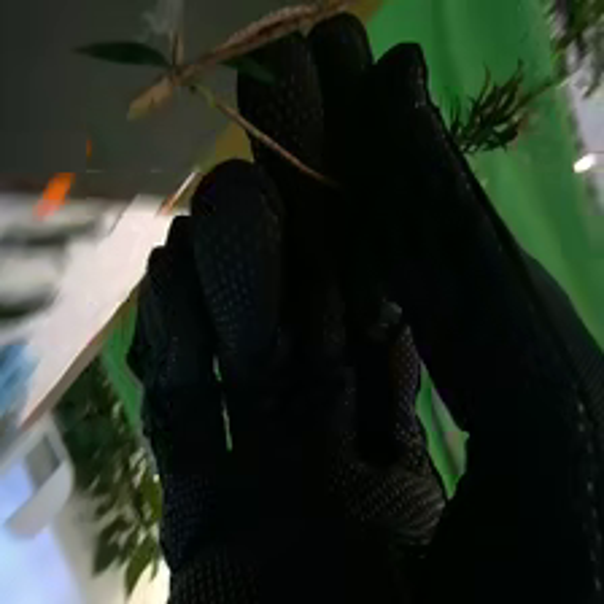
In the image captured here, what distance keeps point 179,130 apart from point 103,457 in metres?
2.808

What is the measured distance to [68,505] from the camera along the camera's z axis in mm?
2329

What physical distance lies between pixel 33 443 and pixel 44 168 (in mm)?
2715

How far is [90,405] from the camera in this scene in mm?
2414

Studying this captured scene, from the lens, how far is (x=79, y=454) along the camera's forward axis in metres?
2.365

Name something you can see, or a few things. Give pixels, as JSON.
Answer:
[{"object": "brown leafy stem", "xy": [225, 57]}]

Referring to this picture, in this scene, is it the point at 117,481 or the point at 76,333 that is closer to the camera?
the point at 76,333

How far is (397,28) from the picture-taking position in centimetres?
117.3

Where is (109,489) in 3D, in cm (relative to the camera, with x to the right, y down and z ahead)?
(-160.2, 87.5, 247.4)

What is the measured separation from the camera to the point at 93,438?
2.408 metres

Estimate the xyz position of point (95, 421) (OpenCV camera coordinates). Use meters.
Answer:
(-1.671, 0.550, 2.415)

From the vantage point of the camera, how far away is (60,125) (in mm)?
148

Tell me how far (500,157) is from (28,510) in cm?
304.5

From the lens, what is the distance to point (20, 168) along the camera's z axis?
5.76 inches

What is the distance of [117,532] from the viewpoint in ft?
8.162

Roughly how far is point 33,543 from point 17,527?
18.5 cm

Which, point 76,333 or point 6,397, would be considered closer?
point 6,397

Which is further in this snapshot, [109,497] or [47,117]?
[109,497]
